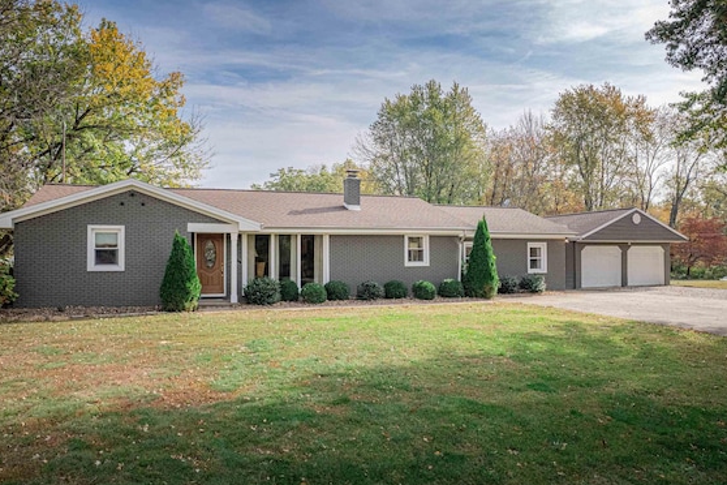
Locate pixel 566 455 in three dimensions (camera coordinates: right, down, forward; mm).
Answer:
(1814, 1907, 4264)

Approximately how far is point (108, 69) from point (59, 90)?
4281 mm

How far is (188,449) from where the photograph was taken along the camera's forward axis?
13.7 feet

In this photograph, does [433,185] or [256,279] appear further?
[433,185]

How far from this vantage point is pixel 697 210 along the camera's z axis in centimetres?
3712

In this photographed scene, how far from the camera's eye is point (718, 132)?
33.5 feet

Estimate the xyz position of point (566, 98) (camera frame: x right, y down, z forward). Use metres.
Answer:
(14.82, -10.54, 34.47)

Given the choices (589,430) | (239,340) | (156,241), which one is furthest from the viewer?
(156,241)

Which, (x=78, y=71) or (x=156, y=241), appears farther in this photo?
(x=78, y=71)

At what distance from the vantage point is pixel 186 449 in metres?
4.17

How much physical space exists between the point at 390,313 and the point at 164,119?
17083 millimetres

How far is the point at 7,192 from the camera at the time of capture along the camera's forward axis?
1524cm

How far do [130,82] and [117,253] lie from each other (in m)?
11.8

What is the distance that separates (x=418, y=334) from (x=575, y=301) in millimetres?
9344

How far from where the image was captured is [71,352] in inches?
315

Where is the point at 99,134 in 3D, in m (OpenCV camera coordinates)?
(-12.42, -5.07, 21.90)

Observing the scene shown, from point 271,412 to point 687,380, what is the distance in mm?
5800

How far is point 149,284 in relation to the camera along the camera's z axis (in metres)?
14.1

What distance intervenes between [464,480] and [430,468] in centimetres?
30

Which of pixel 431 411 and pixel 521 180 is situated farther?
pixel 521 180

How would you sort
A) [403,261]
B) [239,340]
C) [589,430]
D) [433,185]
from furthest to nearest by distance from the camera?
[433,185] → [403,261] → [239,340] → [589,430]

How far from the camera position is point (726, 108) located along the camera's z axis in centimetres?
954

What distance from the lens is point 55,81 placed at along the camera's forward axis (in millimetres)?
17922
